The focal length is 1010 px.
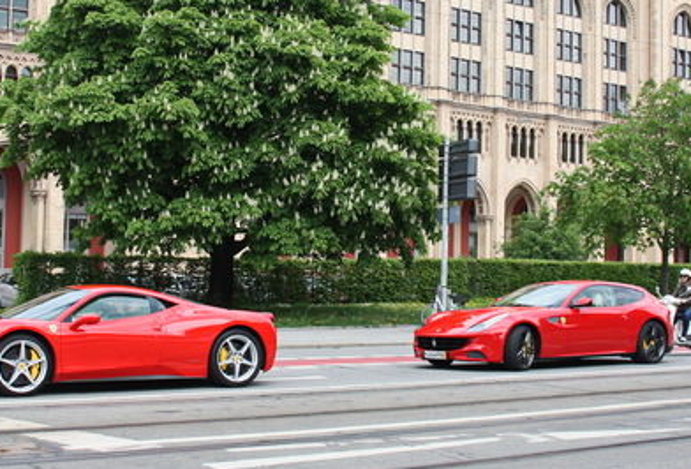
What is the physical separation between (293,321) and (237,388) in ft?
42.4

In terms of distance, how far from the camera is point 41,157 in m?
23.3

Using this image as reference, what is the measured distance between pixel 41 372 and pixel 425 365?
22.3ft

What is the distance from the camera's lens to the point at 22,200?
159 feet

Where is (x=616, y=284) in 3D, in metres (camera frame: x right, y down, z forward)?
(4.49, 0.83, 17.02)

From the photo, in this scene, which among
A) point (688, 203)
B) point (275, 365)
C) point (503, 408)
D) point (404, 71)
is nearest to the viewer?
point (503, 408)

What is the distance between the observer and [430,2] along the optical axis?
59.3m

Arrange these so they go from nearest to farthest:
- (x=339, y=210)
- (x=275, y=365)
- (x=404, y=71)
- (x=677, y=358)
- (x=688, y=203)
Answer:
(x=275, y=365), (x=677, y=358), (x=339, y=210), (x=688, y=203), (x=404, y=71)

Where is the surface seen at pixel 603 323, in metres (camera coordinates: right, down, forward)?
(4.05, 1.39, 16.09)

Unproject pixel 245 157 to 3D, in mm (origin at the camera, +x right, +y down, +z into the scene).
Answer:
(-2306, -1774, 23238)

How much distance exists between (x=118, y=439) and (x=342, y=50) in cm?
1677

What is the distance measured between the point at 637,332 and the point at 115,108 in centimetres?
1167

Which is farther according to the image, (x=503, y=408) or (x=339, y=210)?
(x=339, y=210)

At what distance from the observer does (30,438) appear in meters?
8.25

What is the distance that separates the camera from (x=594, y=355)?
16.6m

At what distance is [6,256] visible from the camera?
48076 millimetres

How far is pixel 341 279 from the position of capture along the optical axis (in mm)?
30203

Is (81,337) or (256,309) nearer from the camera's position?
(81,337)

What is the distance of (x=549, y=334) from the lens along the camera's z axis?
15320 millimetres

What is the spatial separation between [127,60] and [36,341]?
548 inches

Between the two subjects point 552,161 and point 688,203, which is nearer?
point 688,203

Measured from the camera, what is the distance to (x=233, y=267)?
27.0 m

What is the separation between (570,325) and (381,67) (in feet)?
39.9
